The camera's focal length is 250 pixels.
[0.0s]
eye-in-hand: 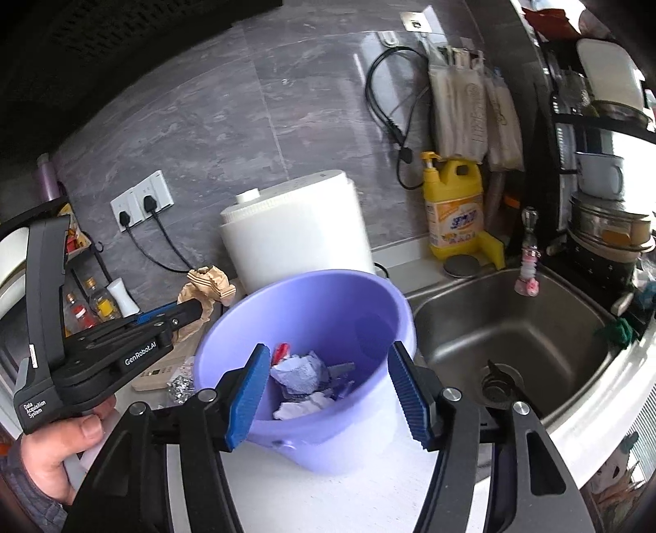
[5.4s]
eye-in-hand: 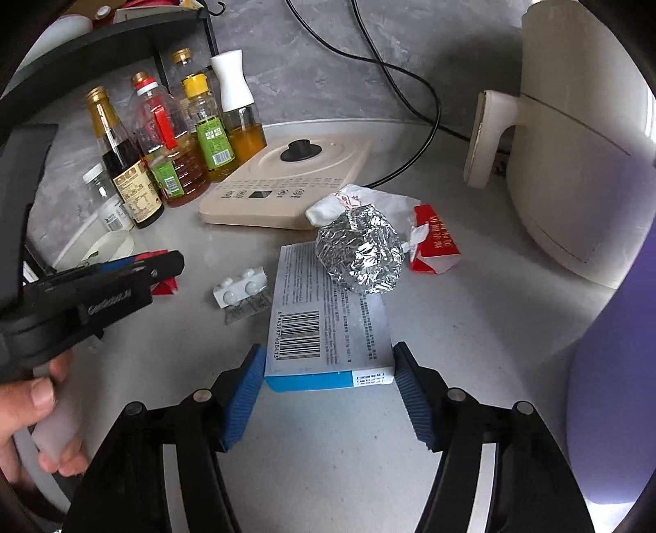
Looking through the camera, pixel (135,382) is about fifteen centimetres away.
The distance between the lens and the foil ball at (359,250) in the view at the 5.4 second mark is eleven centimetres.
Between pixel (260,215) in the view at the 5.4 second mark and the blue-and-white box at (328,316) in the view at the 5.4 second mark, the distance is fourteen centimetres.
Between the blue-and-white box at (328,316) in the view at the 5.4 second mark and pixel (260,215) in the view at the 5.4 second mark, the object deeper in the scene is pixel (260,215) in the view at the 5.4 second mark.
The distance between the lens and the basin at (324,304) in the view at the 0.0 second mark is twenty-nine centimetres.
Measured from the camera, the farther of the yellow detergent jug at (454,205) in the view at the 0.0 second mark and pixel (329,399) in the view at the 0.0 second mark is the yellow detergent jug at (454,205) in the view at the 0.0 second mark.
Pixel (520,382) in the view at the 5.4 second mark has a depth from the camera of twelve centimetres.
